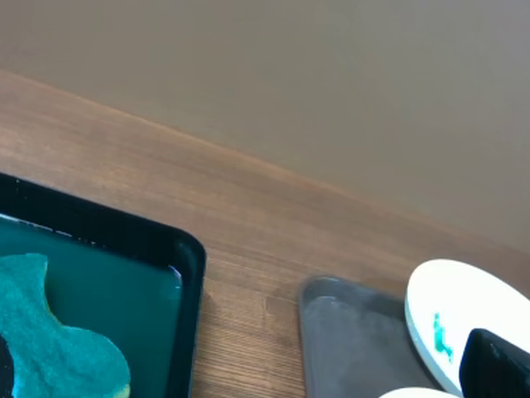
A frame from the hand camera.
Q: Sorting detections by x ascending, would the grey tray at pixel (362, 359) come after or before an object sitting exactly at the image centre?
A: after
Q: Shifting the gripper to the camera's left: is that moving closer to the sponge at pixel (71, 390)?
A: yes
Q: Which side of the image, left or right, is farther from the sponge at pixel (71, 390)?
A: right
